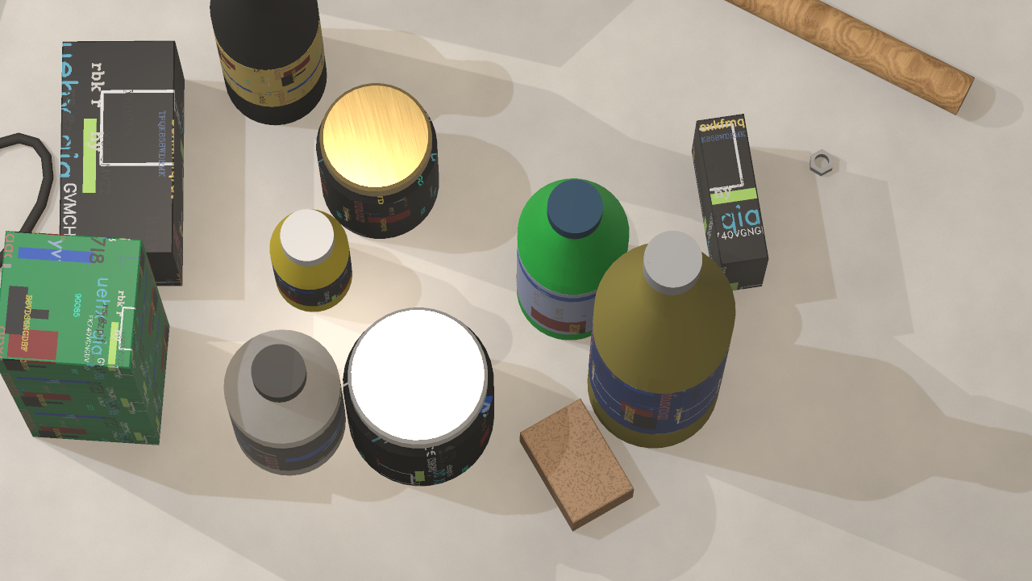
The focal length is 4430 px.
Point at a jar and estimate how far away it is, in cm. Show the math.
Pixel: (419, 396)
Edge pixels: (344, 397), (493, 397)
Size in the image = 493 − 344 = 149 px
Actual size ≈ 8.4 cm
Depth = focal length × actual size ÷ size in the image = 4430 × 8.4 ÷ 149 = 249.7 cm
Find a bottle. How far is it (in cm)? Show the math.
Pixel: (659, 341)
Edge pixels: (592, 328), (728, 349)
Size in the image = √((728 − 592)² + (349 − 328)²) = 138 px
Actual size ≈ 7.4 cm
Depth = focal length × actual size ÷ size in the image = 4430 × 7.4 ÷ 138 = 237.6 cm
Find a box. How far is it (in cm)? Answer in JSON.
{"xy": [124, 148], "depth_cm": 250.5}
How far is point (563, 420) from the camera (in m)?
2.522
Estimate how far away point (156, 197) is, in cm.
249.8
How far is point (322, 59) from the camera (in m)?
2.542
